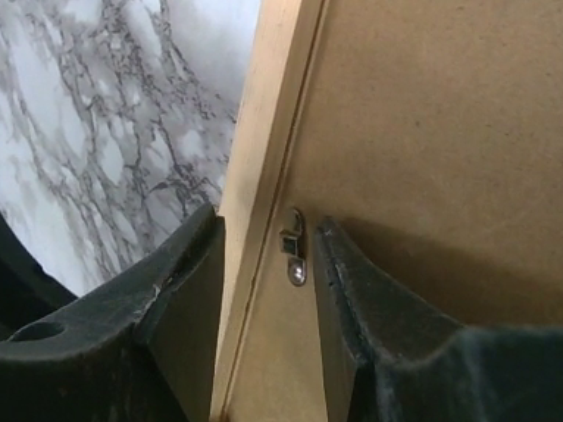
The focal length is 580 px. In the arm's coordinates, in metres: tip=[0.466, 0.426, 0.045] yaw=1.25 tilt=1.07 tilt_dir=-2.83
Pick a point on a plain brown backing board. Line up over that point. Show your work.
Plain brown backing board: at (525, 128)
Where the gripper would land: (300, 219)
Error right in the image ≈ 0.061 m
Error up in the image ≈ 0.026 m
Image right, in the arm's axes = (cos(yaw), sin(yaw)) = (cos(1.25), sin(1.25)) = (0.315, 0.949)
Image up, in the arm's axes = (-sin(yaw), cos(yaw)) = (-0.949, 0.315)
Move = error right × image right + error up × image up = 0.061 × (0.315, 0.949) + 0.026 × (-0.949, 0.315) = (-0.005, 0.066) m
Target = tip + move = (0.466, 0.426) + (-0.005, 0.066) = (0.461, 0.492) m
Distance to move = √((-0.005)² + 0.066²) = 0.066 m
Lined up before the move (within 0.02 m)? 0.066 ≥ 0.02, so no
